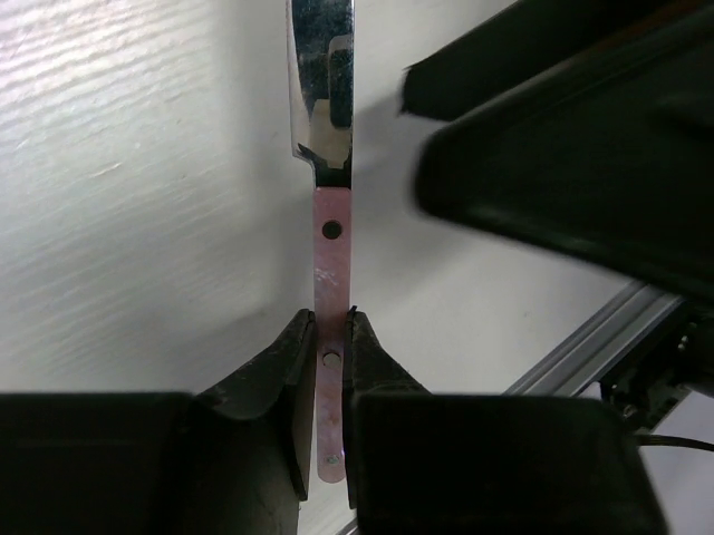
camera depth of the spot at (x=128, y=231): 14.9 centimeters
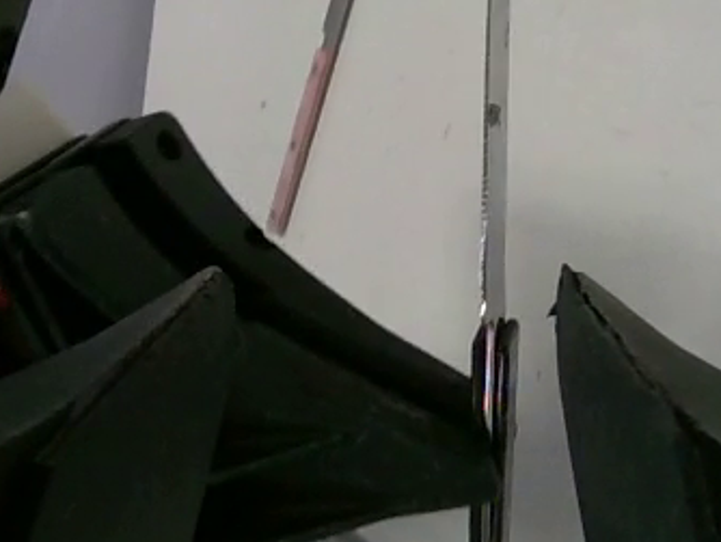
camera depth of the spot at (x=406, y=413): 19.8 centimeters
